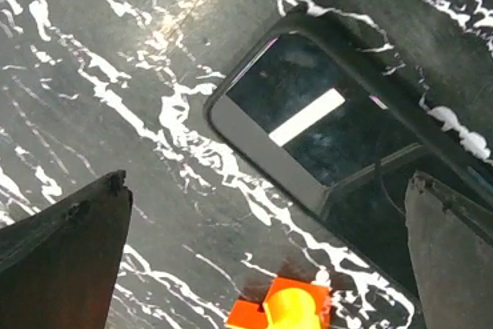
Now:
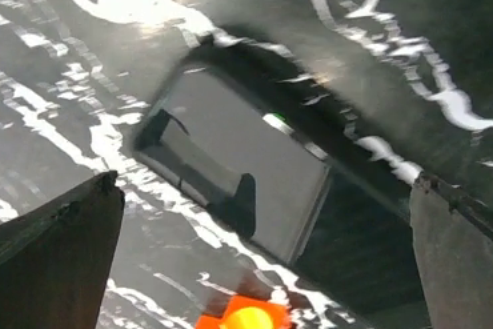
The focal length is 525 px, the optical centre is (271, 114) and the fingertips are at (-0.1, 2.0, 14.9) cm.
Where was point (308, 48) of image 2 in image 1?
[395, 18]
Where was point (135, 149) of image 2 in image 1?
[205, 119]
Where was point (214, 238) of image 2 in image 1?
[265, 215]
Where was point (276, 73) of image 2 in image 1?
[361, 43]
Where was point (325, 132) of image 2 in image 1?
[402, 101]
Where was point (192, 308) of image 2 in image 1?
[229, 292]
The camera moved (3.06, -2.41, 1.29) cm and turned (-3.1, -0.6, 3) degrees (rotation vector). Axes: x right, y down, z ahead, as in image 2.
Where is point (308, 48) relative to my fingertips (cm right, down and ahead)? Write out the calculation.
In image 1: (395, 18)
Lens distortion: small
Corrected for the turn = (395, 18) rotated by (3.1, 0.6, -3) degrees = (396, -19)
Disparity in x = 396 - 308 = 88 px
Pixels from centre = 396 - 271 = 125 px
Depth = (focal length · move right - pixels from centre · move ahead) / disparity = (525 · 3.06 - 125 · 1.29) / 88 = (1606.5 - 161.25) / 88 = 1445.25 / 88 = 16.4 cm
Right of the camera = (x - centre x) · depth / focal length = (308 - 271) · 16.4 / 525 = 1.2 cm
Down from the camera = (y - centre y) · depth / focal length = (48 - 114) · 16.4 / 525 = -2.1 cm
From the fingertips = (right, down, depth) - fingertips = (1.2, -2.1, 16.4) - (-0.1, 2.0, 14.9) = (1.3, -4.1, 1.5) cm
Is that point where the fingertips would close? no
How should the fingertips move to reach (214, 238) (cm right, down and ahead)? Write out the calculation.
In image 1: (265, 215)
Lens distortion: small
Corrected for the turn = (265, 215) rotated by (3.1, 0.6, -3) degrees = (275, 186)
Disparity in x = 275 - 214 = 61 px
Pixels from centre = 275 - 271 = 4 px
Depth = (focal length · move right - pixels from centre · move ahead) / disparity = (525 · 3.06 - 4 · 1.29) / 61 = (1606.5 - 5.16) / 61 = 1601.34 / 61 = 26.3 cm
Right of the camera = (x - centre x) · depth / focal length = (214 - 271) · 26.3 / 525 = -2.9 cm
Down from the camera = (y - centre y) · depth / focal length = (238 - 114) · 26.3 / 525 = 6.2 cm
From the fingertips = (right, down, depth) - fingertips = (-2.9, 6.2, 26.3) - (-0.1, 2.0, 14.9) = (-2.8, 4.2, 11.4) cm
Is that point where the fingertips would close? no
